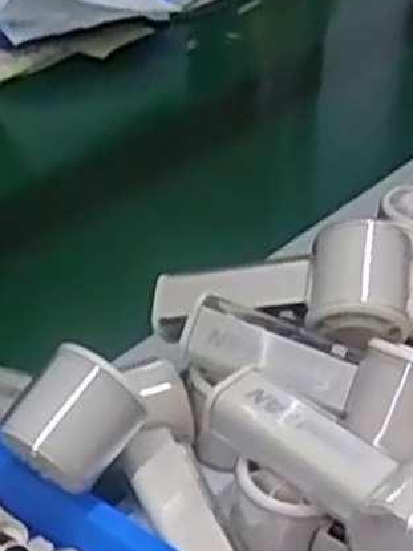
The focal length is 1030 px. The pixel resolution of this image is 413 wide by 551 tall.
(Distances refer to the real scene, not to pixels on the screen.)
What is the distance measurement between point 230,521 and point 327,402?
0.08 meters

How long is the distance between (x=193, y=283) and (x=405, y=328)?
0.13 meters

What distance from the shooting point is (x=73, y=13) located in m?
1.12

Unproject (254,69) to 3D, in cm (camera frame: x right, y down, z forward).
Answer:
(6.3, -26.6, 139.2)

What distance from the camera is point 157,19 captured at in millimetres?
1187

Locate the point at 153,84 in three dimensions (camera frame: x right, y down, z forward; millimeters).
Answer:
(-63, -227, 1284)

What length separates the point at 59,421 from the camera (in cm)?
49.5

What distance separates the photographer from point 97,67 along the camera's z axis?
1.20 metres

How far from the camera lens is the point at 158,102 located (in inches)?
51.51

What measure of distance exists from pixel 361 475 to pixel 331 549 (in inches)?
2.07

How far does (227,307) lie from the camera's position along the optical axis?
0.57m

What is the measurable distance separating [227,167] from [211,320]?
887mm

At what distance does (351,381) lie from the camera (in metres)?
0.53

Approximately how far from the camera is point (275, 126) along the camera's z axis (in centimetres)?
145.4

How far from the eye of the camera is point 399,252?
0.57 meters

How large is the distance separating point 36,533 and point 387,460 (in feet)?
0.62

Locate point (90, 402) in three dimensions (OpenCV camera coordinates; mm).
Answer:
(-56, 62, 502)

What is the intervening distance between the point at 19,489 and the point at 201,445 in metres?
0.10
